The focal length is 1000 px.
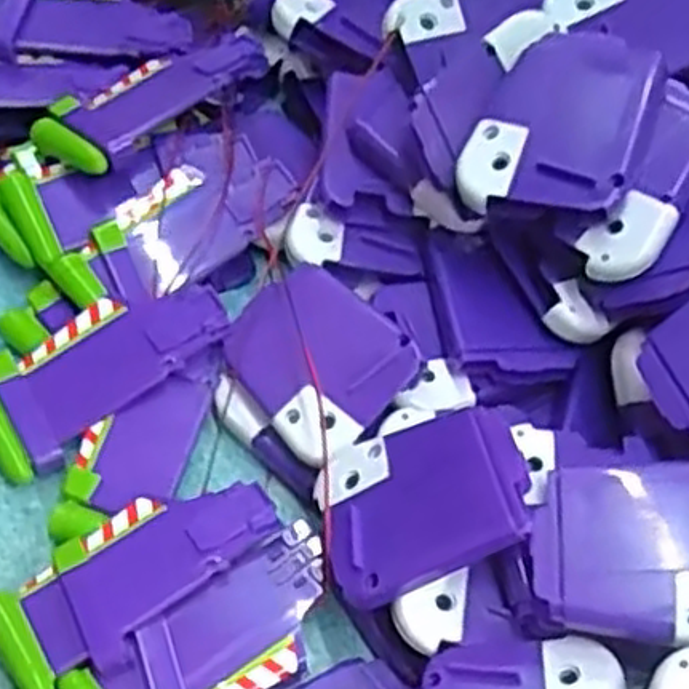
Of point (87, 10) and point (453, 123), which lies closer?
point (453, 123)

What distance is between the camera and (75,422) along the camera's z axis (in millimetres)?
325

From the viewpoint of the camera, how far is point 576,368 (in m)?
0.338

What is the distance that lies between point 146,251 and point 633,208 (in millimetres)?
161

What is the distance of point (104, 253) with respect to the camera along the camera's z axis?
0.354 m

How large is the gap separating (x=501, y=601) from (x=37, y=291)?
19.4 cm

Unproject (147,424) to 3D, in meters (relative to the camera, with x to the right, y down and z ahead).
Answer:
(-0.065, 0.027, 0.330)

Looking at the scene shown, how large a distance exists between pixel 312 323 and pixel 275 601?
92mm

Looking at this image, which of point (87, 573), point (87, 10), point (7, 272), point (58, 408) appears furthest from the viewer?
point (87, 10)

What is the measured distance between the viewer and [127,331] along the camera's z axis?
13.32 inches

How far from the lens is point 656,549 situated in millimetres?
263

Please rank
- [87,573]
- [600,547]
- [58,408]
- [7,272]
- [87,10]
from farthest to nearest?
[87,10]
[7,272]
[58,408]
[87,573]
[600,547]

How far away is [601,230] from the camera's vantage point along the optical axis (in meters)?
0.315

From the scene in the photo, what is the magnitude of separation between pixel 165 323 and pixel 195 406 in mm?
30

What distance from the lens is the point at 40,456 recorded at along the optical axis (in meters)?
0.321

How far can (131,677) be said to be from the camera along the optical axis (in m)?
0.277

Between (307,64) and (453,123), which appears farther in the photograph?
(307,64)

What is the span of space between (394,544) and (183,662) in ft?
0.232

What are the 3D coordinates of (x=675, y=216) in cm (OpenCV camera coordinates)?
(9.9, -3.8, 31.2)

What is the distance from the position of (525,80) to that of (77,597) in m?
0.212

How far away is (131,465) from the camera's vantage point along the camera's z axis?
322 millimetres

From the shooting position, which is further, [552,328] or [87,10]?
[87,10]

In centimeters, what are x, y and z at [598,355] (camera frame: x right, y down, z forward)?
(8.4, 0.4, 33.9)
